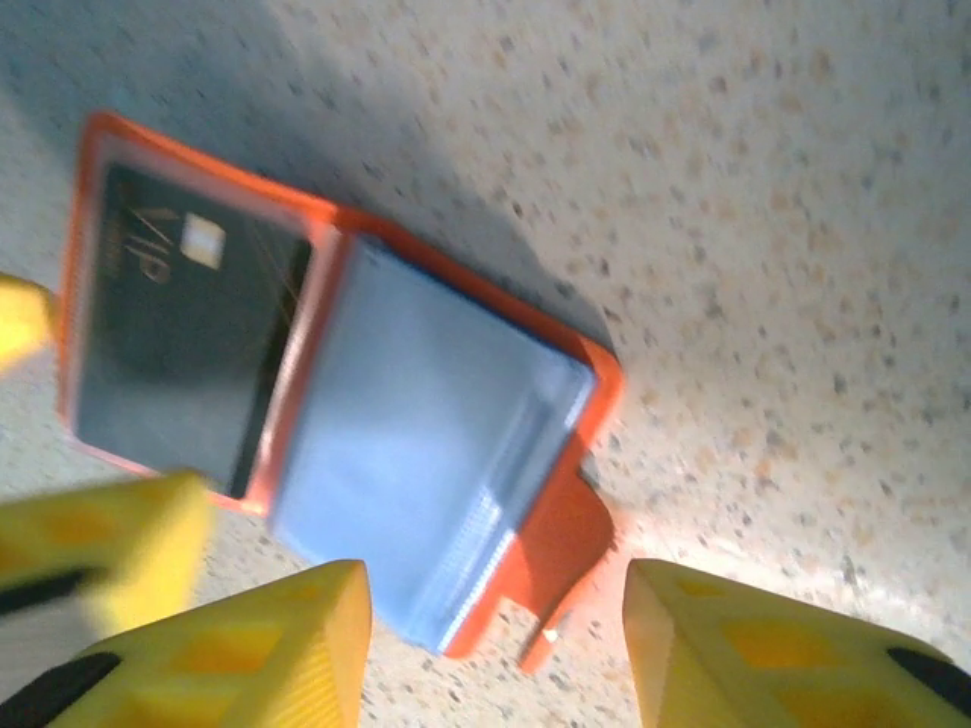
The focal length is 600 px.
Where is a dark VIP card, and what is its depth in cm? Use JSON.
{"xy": [193, 294], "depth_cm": 15.2}
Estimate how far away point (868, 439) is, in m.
0.11
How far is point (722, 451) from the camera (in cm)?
12.3
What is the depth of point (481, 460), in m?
0.14
